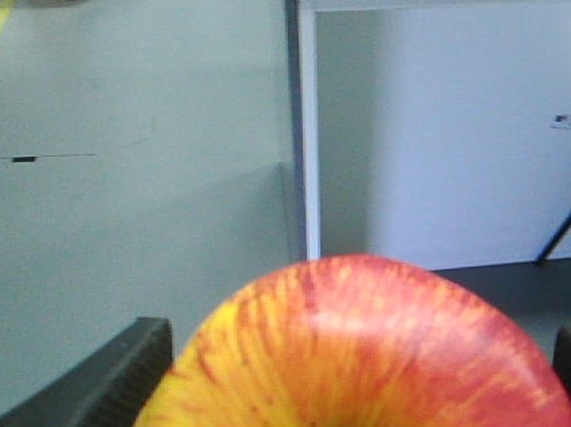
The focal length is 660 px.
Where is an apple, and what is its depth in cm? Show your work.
Position in the image: (355, 402)
Edges: (149, 400), (568, 400)
Apparent size = 568 - 149 = 419 px
Physical size ≈ 6.0 cm
Depth = focal length * physical size / apparent size = 660 * 6.0 / 419 = 9.5 cm
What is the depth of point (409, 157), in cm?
141.5
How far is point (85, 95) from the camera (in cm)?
216.5
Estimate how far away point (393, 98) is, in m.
1.287
